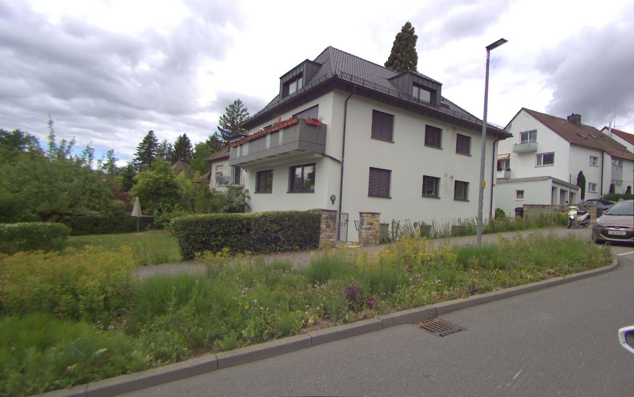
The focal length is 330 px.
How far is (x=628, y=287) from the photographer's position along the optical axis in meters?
5.74

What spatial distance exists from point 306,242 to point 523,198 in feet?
71.1

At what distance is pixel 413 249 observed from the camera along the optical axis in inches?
285

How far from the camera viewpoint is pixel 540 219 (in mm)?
17319

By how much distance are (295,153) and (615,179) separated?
38917mm

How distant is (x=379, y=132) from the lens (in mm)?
16654

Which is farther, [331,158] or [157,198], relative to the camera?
[157,198]

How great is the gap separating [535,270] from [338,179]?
9702 mm

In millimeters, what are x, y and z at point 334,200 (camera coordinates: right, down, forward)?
(690, -17, 15059)

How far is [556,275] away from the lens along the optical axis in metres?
6.32

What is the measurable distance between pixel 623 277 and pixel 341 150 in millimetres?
10664

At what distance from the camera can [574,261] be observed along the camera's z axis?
23.5 feet

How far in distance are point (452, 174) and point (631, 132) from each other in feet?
173

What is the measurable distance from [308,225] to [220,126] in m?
74.5

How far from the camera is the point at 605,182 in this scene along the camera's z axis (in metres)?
34.9

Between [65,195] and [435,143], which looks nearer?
[65,195]

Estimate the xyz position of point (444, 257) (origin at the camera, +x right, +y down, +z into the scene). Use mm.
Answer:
(2362, 1032, 6126)

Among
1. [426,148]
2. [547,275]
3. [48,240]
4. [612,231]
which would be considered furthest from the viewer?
[426,148]

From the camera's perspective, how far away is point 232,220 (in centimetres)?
928

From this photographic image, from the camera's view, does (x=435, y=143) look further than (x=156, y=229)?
No

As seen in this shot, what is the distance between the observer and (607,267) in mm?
7349

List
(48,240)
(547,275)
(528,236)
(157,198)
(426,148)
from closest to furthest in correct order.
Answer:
(547,275)
(48,240)
(528,236)
(426,148)
(157,198)

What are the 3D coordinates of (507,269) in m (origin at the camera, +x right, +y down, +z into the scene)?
(3.67, 1.28, 6.36)
